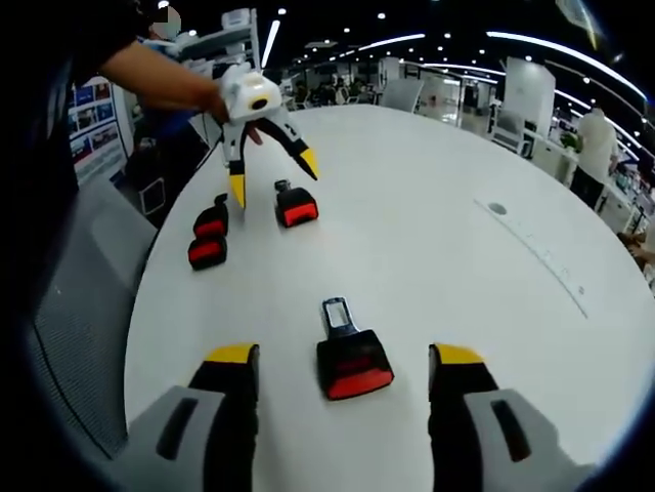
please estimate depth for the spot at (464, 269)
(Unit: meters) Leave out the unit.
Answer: 0.219
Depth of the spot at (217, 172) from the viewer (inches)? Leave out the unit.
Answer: 20.1
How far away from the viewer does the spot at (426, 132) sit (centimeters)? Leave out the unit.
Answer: 70.6
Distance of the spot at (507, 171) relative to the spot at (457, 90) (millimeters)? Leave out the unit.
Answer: 5979
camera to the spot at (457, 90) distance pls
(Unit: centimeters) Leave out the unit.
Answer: 389.1
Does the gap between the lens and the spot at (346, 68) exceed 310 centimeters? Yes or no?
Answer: yes
